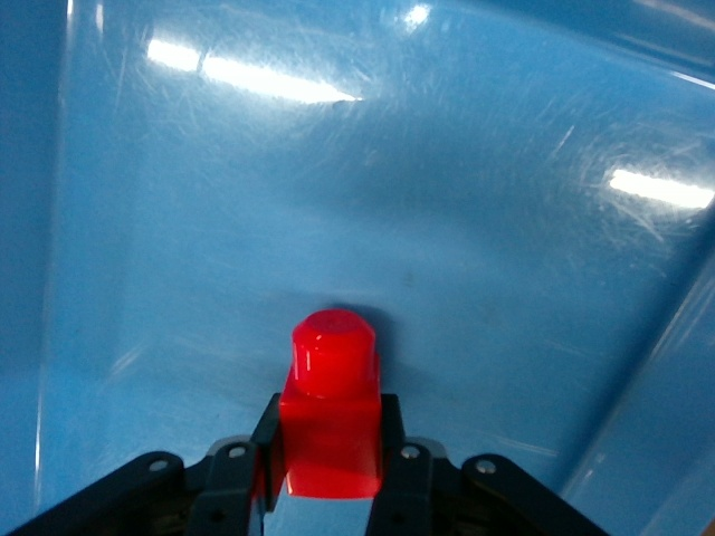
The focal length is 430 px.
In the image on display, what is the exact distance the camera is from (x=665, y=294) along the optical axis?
0.473 feet

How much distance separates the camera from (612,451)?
15.9 centimetres

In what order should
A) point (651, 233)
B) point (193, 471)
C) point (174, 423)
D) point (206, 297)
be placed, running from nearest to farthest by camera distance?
1. point (193, 471)
2. point (651, 233)
3. point (206, 297)
4. point (174, 423)

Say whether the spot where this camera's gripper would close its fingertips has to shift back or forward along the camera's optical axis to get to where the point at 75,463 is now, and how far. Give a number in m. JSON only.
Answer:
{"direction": "forward", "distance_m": 0.028}

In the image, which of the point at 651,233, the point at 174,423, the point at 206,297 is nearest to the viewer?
the point at 651,233

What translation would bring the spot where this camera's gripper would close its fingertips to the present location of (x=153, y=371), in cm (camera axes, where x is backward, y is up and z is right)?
(-0.8, 2.3, -7.3)

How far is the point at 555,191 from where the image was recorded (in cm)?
13.7

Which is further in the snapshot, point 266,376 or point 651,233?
point 266,376

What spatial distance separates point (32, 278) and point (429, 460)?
0.495 ft

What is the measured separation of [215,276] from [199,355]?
1.37 inches

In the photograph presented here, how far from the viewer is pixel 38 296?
0.525 ft

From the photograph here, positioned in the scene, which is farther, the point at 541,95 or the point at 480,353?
the point at 480,353

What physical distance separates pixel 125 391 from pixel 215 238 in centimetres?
8.0

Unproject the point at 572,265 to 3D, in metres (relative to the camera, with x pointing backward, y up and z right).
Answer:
(-0.144, 0.003, 0.071)

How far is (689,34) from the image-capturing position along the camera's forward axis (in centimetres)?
11.9

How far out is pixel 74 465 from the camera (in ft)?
0.631

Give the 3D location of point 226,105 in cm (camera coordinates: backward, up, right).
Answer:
(-13.7, 5.3, -4.3)

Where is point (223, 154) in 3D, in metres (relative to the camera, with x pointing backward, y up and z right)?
(-0.142, 0.039, -0.045)

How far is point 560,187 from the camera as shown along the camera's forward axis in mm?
136

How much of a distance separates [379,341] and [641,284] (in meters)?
0.091

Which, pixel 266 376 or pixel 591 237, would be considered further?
pixel 266 376

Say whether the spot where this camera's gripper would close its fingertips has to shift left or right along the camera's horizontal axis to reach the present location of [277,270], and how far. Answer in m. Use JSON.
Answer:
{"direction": "left", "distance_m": 0.019}

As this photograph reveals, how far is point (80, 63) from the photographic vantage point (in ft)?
0.445

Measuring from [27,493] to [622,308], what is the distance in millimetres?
257

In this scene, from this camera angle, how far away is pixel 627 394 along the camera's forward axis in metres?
0.155

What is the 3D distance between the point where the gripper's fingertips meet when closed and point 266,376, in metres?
0.035

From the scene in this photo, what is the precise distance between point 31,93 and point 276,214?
8.2 centimetres
